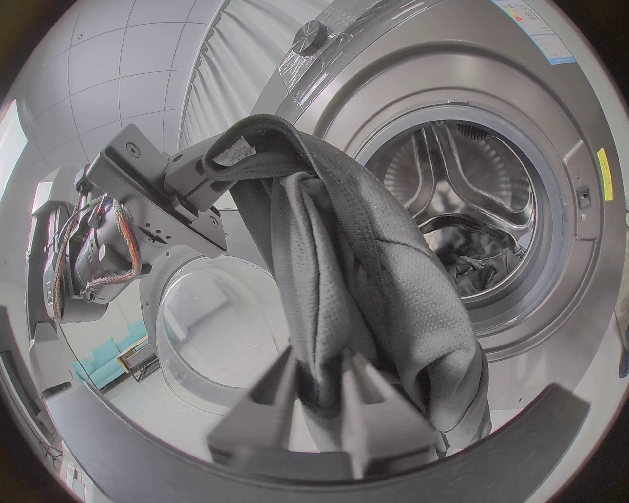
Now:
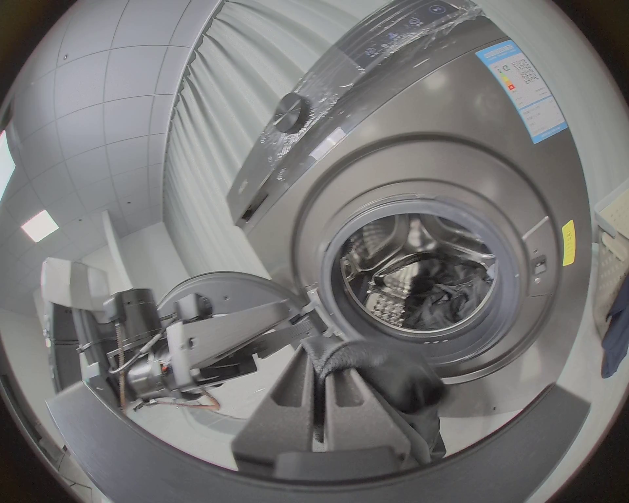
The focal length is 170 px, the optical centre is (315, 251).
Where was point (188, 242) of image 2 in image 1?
hidden
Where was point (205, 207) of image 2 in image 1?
hidden
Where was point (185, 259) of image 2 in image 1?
hidden
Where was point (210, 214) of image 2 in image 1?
hidden
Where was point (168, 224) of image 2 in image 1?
hidden
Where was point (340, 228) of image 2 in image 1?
[361, 147]
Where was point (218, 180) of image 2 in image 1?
hidden
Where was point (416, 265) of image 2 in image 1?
[439, 236]
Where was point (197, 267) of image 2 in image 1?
hidden
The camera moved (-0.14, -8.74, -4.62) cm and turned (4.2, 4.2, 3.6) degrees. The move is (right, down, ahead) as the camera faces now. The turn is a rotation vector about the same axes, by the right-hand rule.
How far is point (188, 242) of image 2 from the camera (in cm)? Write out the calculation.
In image 1: hidden, so can't triangulate
Estimated depth ~ 235.1 cm
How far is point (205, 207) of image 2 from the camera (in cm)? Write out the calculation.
In image 1: hidden, so can't triangulate
Estimated depth ~ 155.3 cm
